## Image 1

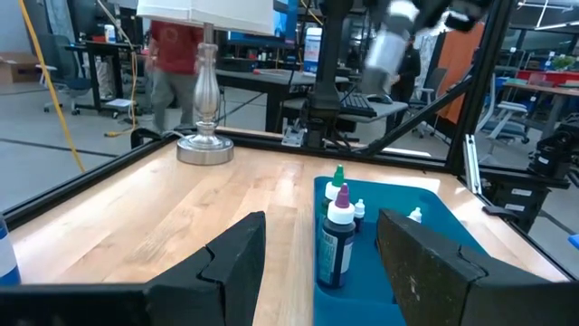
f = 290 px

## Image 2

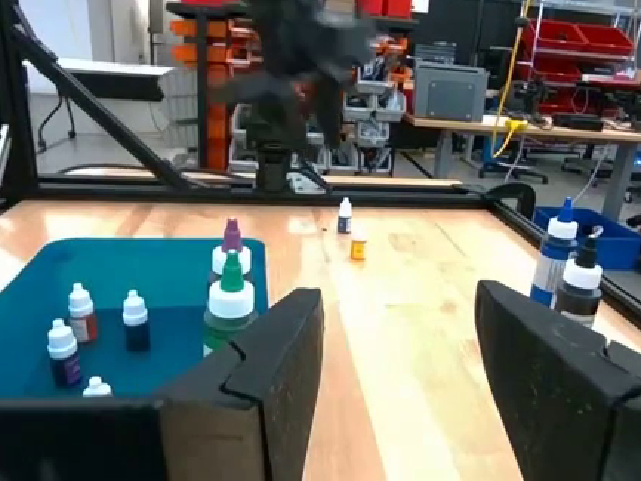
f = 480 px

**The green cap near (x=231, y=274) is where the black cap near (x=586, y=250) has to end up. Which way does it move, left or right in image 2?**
Left.

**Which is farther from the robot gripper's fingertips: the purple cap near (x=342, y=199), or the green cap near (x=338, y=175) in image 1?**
The green cap.

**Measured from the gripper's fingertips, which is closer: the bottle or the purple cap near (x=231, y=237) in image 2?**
The purple cap.

